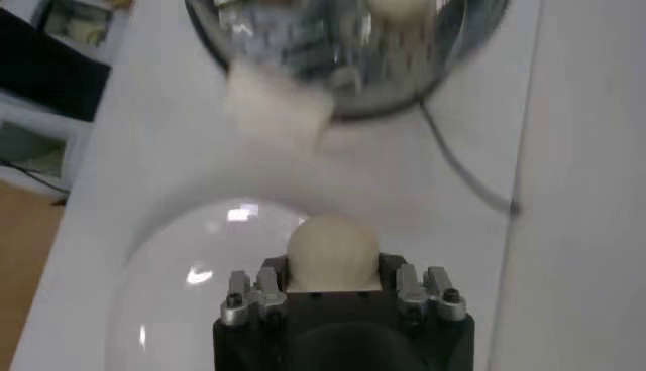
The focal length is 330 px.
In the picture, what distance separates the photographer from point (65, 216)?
1.335 ft

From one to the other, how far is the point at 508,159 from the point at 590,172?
12.1cm

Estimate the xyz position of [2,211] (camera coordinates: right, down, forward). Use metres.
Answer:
(-1.048, 0.064, 1.069)

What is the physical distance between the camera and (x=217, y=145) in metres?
0.443

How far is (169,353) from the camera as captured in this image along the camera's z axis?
400 millimetres

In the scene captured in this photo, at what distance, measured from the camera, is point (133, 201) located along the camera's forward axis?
0.421m

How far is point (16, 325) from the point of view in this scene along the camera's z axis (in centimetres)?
104.1

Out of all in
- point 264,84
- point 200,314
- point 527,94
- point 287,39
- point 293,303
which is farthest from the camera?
point 527,94

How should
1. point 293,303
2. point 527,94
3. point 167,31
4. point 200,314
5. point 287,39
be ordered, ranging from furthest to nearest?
point 527,94 → point 167,31 → point 200,314 → point 287,39 → point 293,303

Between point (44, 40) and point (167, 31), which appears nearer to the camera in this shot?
point (167, 31)

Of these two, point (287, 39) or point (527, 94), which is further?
point (527, 94)

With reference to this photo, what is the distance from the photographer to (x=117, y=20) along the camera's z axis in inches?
38.47

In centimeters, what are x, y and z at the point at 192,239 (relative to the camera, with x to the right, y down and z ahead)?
(-16.5, 5.9, 41.0)

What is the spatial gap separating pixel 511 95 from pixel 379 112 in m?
0.347

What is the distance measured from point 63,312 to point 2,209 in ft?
3.281

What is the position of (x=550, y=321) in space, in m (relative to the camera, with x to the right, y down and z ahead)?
(0.262, 0.151, 0.384)

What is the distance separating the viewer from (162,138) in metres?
0.434

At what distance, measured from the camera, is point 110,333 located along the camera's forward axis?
38.0cm

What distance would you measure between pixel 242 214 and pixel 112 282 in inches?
7.12

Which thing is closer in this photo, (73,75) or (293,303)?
(293,303)

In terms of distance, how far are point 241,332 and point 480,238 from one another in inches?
16.66

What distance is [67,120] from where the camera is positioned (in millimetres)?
892

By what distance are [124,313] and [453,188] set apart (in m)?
0.456
